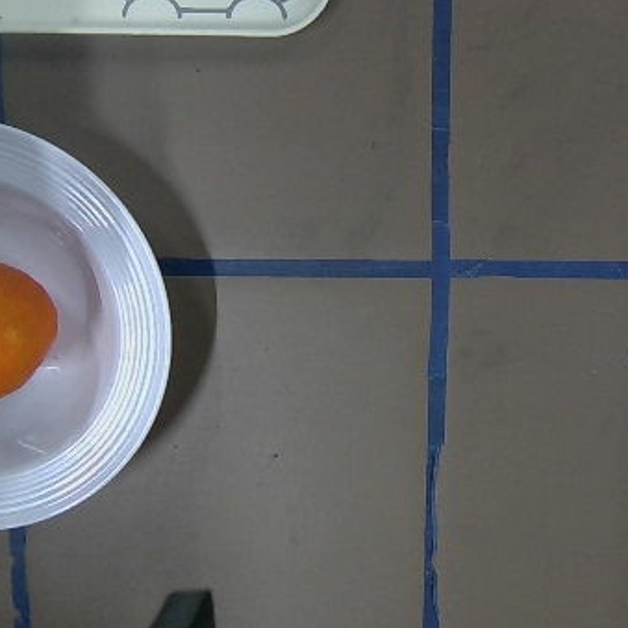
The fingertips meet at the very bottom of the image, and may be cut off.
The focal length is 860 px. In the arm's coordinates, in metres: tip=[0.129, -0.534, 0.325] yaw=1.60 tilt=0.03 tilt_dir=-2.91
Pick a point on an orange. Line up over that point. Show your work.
Orange: pixel (15, 317)
Where the gripper would land: (434, 350)
Offset right in the image: about -0.210 m
Offset up in the image: about 0.030 m
Image right, in the arm's axes = (cos(yaw), sin(yaw)) = (cos(1.60), sin(1.60)) = (-0.029, 1.000)
Image up, in the arm's axes = (-sin(yaw), cos(yaw)) = (-1.000, -0.029)
Move = offset right * image right + offset up * image up = -0.210 * (-0.029, 1.000) + 0.030 * (-1.000, -0.029) = (-0.024, -0.211) m
Target = tip + move = (0.129, -0.534) + (-0.024, -0.211) = (0.105, -0.745) m
Distance to move = sqrt((-0.024)^2 + (-0.211)^2) = 0.212 m
Lined up to begin with (within 0.02 m)? 0.212 >= 0.02, so no
